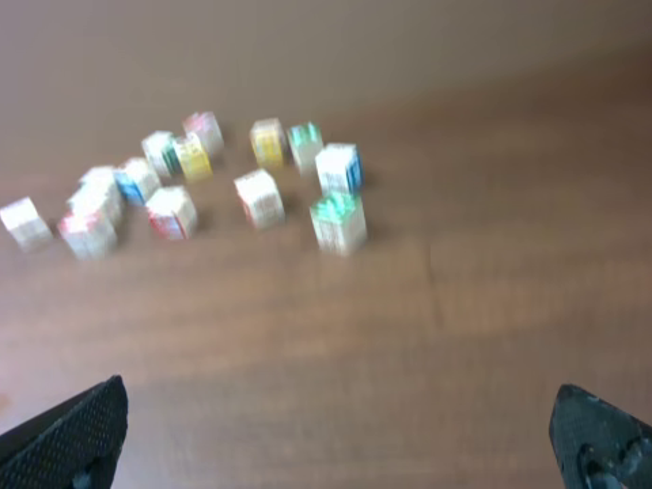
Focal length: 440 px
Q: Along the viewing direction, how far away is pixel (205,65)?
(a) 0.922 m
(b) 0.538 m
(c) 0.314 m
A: b
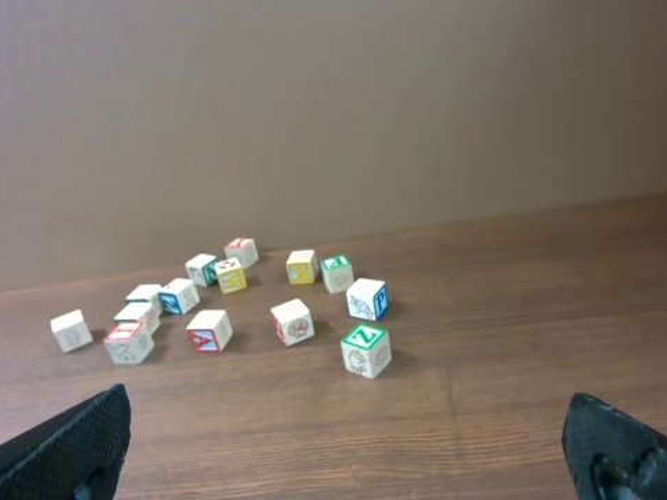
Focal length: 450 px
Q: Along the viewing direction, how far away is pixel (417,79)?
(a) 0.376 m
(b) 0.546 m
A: b
